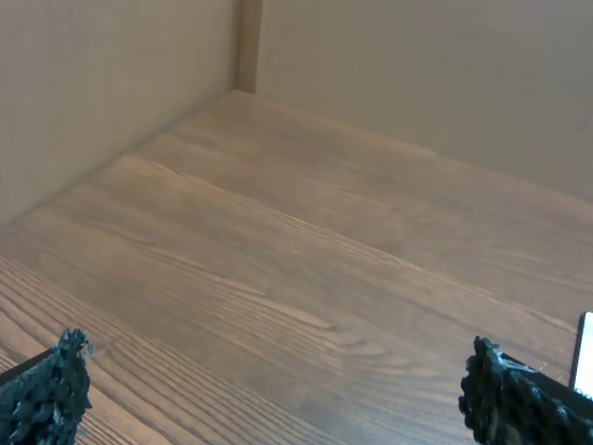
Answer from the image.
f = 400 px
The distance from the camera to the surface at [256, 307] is 49.4 cm.
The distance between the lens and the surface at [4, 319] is 43.5 cm.
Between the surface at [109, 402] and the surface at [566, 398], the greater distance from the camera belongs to the surface at [109, 402].
